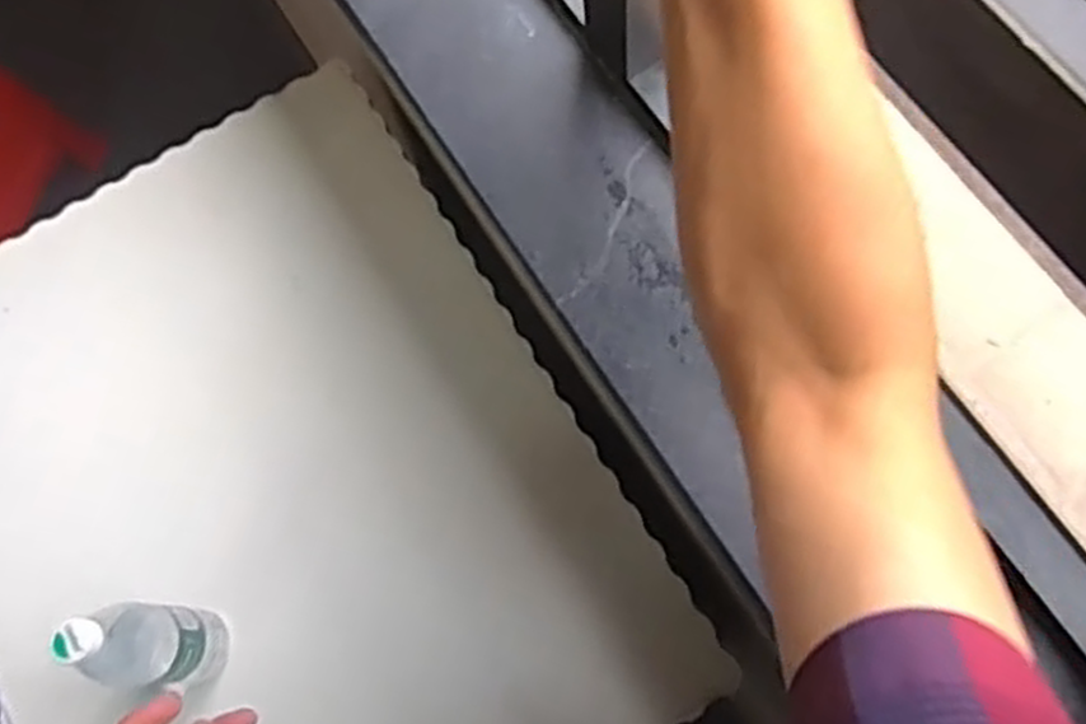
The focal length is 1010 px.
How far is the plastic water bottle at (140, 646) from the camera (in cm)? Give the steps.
Edges: (50, 646), (229, 646)
Real size ≈ 14.6 cm
Apparent size = 229 - 50 = 179 px
Distance from the camera = focal length × real size / apparent size = 1010 × 14.6 / 179 = 82.4 cm
